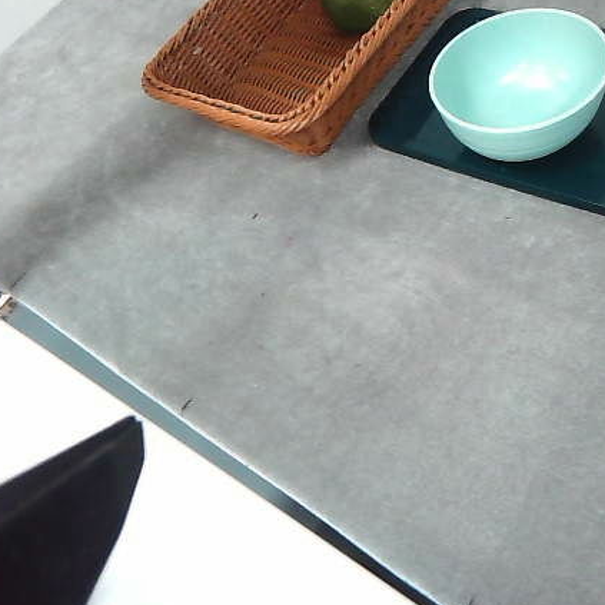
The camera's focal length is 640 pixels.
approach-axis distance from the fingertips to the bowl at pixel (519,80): 15.7 in
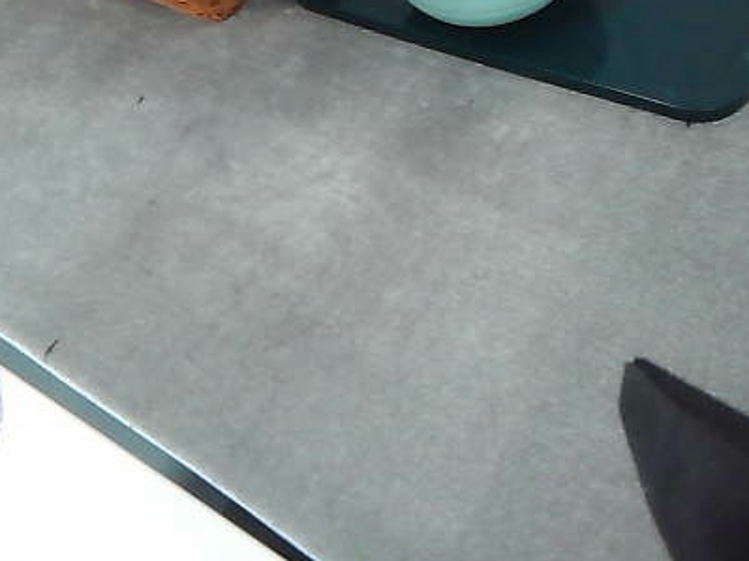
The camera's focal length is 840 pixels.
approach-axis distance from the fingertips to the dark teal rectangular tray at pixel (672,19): 12.9 in
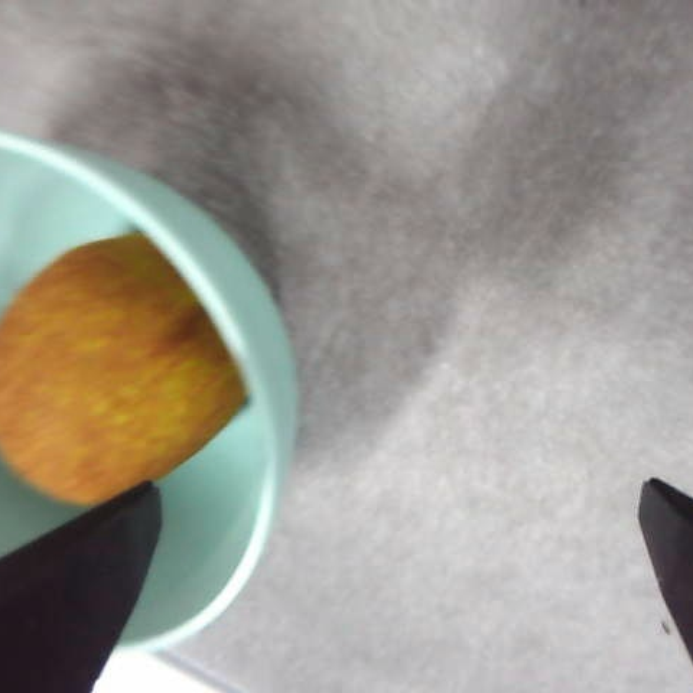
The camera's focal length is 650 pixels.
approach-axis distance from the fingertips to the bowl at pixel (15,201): 2.8 in
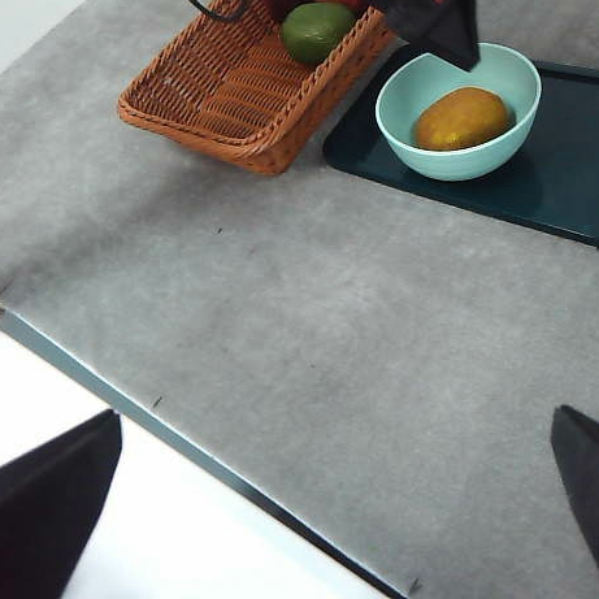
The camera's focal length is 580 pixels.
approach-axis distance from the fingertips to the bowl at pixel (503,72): 14.9 in
